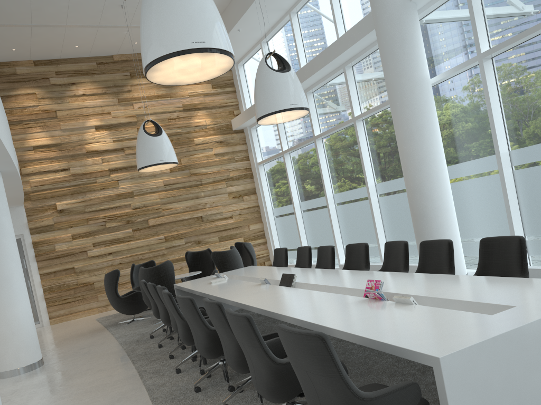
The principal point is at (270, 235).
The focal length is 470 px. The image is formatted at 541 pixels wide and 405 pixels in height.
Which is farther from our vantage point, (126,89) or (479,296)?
(126,89)

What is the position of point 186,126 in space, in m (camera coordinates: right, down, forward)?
(-2.38, -3.05, 13.21)

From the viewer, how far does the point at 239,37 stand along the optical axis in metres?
11.7

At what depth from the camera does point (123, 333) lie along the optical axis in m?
8.64

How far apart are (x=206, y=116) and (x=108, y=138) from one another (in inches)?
110

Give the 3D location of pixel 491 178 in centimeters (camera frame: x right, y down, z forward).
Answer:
(327, -84, 693)

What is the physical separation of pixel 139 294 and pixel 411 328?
753 centimetres

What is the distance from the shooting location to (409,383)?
89.7 inches

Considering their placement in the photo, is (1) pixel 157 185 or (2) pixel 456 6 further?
(1) pixel 157 185

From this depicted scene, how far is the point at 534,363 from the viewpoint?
8.04ft

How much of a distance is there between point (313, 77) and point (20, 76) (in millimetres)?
7478

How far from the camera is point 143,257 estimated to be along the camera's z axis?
12673 millimetres

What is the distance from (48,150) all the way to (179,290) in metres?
6.37

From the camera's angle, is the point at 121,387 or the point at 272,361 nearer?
the point at 272,361

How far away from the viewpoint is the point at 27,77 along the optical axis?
11.9 meters

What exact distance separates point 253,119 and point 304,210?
9.63ft

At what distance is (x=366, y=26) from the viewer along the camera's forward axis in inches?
314

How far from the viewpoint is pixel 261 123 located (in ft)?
25.0

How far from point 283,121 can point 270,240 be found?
6.25 metres

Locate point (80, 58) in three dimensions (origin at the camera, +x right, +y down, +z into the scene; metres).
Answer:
(-5.01, -4.64, 12.33)

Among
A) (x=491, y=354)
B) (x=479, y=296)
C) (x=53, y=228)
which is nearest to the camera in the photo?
(x=491, y=354)

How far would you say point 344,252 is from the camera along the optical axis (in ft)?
36.0

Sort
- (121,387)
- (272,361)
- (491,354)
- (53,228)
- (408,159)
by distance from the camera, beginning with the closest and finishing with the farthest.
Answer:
1. (491,354)
2. (272,361)
3. (121,387)
4. (408,159)
5. (53,228)
